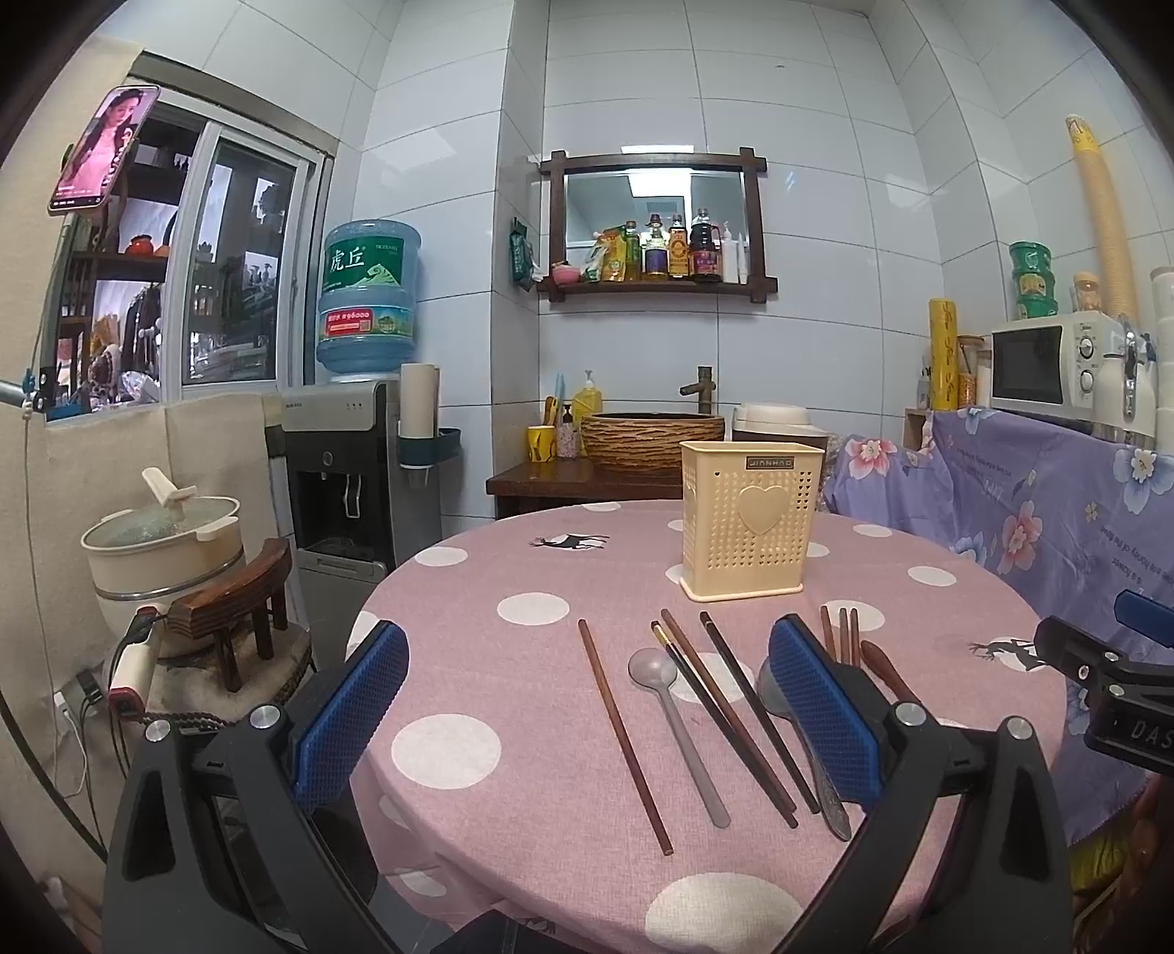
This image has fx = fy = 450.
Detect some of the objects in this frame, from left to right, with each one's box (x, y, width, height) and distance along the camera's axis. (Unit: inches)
wooden chair: [168, 539, 125, 154], 16.2 in
black water dispenser: [282, 379, 159, 287], 37.8 in
wood framed mirror: [538, 147, 240, 156], 52.1 in
brown woven basin: [581, 412, 144, 58], 41.2 in
metal spoon: [628, 647, 102, 182], 12.1 in
wooden chopstick: [661, 608, 137, 220], 9.1 in
beige plastic utensil holder: [681, 441, 142, 161], 16.5 in
metal spoon: [756, 660, 97, 182], 6.6 in
wooden fork: [820, 605, 41, 62], 12.7 in
wooden chopstick: [860, 641, 65, 66], 11.7 in

